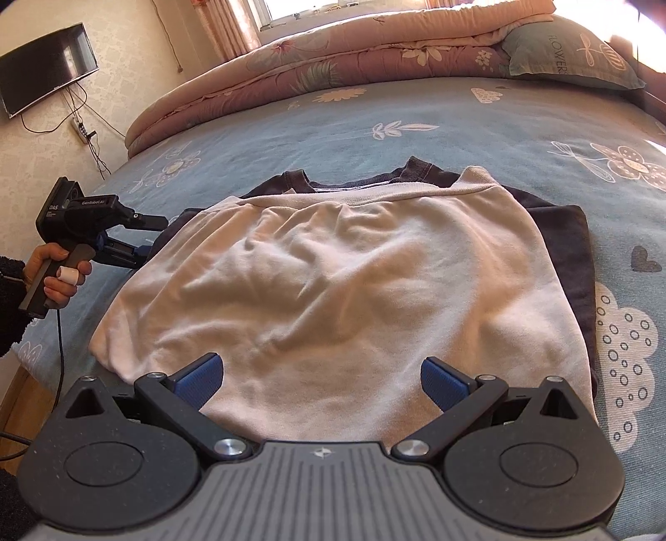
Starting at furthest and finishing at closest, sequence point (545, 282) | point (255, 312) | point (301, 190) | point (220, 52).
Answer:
point (220, 52)
point (301, 190)
point (255, 312)
point (545, 282)

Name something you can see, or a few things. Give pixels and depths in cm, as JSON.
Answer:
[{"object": "dark garment", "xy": [562, 250], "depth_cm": 19.7}, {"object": "cream sweatshirt", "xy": [333, 283], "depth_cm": 21.3}, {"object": "blue bedspread", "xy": [416, 121], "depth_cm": 45.7}]

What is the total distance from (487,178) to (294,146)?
14.58 inches

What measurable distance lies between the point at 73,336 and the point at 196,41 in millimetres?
2862

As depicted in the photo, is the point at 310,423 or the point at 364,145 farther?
the point at 364,145

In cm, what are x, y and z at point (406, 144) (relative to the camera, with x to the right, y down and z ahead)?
(12.1, -20.6, 40.6)

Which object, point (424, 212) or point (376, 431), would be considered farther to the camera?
point (424, 212)

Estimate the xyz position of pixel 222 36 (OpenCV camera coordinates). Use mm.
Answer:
(-837, -2077, 1850)

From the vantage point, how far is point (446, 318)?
0.18 metres

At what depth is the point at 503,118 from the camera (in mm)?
405

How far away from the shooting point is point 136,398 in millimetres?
73

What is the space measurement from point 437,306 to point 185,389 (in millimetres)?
156

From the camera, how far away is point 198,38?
1.91m

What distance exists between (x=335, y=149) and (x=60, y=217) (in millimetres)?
405

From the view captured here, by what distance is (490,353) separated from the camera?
163 millimetres

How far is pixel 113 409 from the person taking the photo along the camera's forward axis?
0.197 ft

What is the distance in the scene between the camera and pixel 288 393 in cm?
19.1

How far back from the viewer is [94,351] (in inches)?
10.34
